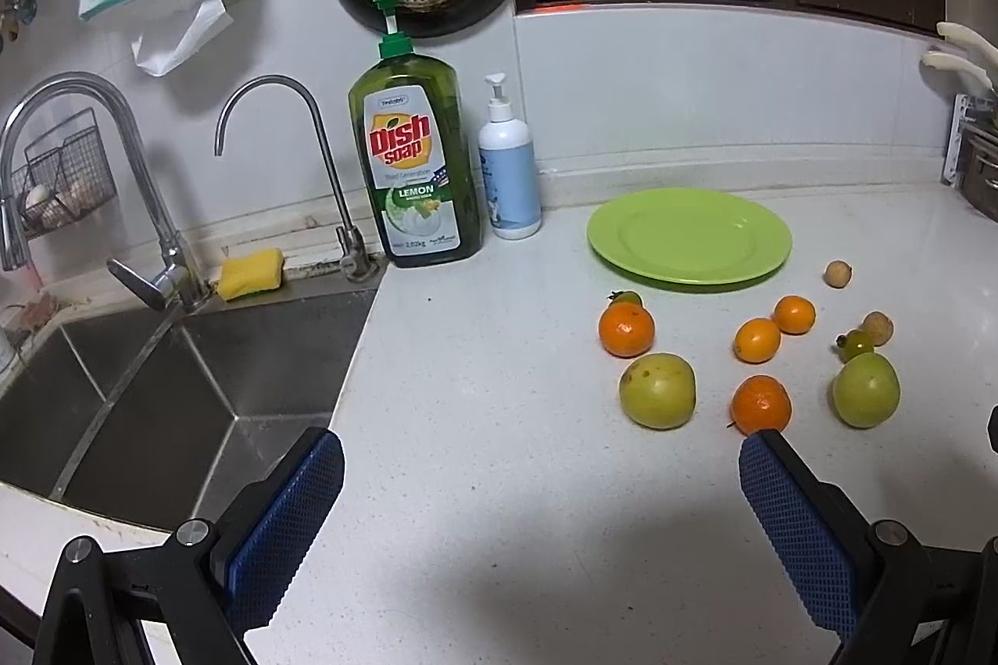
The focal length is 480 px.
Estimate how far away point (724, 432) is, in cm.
29.2
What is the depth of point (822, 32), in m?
0.505
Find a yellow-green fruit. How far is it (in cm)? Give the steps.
Location: (657, 386)
Opposite edges: (619, 391), (695, 391)
Apparent size = 695 - 619 = 76 px
Actual size ≈ 4.8 cm
Depth = focal length × actual size / apparent size = 480 × 4.8 / 76 = 30.3 cm
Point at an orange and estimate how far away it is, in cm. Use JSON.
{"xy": [762, 404], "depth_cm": 26.6}
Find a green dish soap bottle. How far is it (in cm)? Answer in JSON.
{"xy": [405, 104], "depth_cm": 42.1}
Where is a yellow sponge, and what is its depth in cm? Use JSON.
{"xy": [249, 273], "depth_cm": 54.2}
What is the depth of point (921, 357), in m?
0.312
